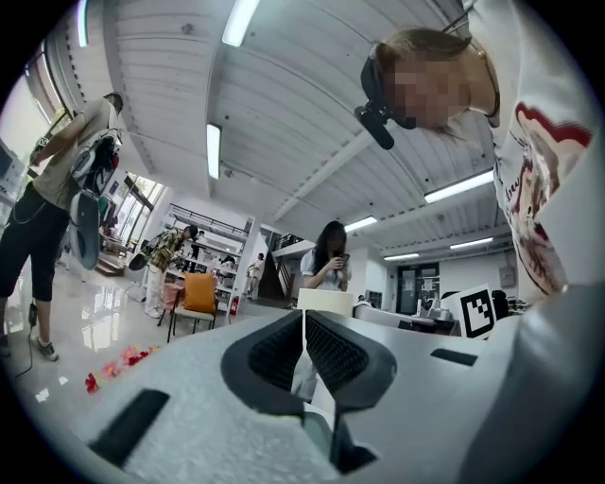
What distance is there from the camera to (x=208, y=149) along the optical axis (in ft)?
5.507

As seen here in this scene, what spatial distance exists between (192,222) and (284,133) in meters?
2.902

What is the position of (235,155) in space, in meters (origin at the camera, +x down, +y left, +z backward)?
(-1.591, 1.243, -2.239)

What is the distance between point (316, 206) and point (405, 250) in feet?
12.036

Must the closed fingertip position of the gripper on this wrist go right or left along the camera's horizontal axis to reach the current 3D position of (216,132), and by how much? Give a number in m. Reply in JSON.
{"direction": "left", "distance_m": 1.126}

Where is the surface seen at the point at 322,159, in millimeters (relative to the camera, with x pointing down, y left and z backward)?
(-1334, -307, -2098)

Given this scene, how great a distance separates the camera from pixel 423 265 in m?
4.917

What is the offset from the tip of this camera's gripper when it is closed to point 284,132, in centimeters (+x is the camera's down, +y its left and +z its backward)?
(-162.3, 28.9, -163.5)

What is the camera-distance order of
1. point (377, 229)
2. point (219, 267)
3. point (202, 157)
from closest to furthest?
1. point (202, 157)
2. point (219, 267)
3. point (377, 229)

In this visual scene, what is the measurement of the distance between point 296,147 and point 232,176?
4.031ft

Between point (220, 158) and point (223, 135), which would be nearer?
point (223, 135)

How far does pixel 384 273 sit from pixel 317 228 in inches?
127.30

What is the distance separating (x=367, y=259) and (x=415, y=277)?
8.559 feet

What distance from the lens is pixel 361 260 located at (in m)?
4.904

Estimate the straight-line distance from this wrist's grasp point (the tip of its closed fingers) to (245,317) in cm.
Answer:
384.4

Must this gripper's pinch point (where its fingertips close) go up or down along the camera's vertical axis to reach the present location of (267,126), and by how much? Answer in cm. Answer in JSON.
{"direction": "up", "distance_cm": 169.8}

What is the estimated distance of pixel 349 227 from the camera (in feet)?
10.162

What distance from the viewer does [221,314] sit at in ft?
9.093

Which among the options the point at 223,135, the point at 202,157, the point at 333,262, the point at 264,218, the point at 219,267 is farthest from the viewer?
the point at 264,218

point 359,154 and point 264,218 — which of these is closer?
point 359,154

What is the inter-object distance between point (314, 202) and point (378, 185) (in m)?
1.472

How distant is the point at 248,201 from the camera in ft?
12.253

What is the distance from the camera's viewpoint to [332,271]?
1114 millimetres

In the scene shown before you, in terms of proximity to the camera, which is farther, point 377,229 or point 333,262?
point 377,229

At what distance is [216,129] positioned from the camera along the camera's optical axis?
1349mm

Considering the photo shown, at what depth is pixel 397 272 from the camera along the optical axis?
18.093ft

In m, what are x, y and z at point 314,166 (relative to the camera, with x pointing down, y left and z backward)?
(-1.296, -0.182, -2.283)
